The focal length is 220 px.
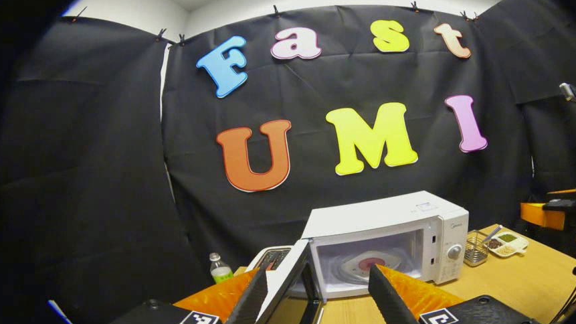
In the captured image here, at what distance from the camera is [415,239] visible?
0.424 metres

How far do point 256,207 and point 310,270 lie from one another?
0.426m

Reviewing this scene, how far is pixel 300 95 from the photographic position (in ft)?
2.694

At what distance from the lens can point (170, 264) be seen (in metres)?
0.692

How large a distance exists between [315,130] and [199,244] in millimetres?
737

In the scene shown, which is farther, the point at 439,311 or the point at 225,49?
the point at 225,49

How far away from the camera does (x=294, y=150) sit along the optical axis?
2.641 feet

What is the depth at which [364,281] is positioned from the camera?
0.450 metres

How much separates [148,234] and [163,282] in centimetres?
23.3

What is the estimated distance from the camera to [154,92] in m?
0.802

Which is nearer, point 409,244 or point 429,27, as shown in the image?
point 409,244

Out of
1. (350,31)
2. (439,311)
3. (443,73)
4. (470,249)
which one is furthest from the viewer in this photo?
(350,31)

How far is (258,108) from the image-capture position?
2.755 feet

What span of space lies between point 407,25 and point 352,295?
51.17 inches

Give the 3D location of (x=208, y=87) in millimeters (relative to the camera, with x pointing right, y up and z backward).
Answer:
(-375, 388, -885)

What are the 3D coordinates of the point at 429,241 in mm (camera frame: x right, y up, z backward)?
(310, -202, -369)

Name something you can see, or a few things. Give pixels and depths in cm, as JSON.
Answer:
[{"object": "green-capped bottle", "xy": [220, 268], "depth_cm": 48.3}, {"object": "toaster-like box", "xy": [270, 257], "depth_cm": 52.0}, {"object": "white microwave", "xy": [387, 225], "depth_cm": 38.7}]

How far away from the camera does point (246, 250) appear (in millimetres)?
797
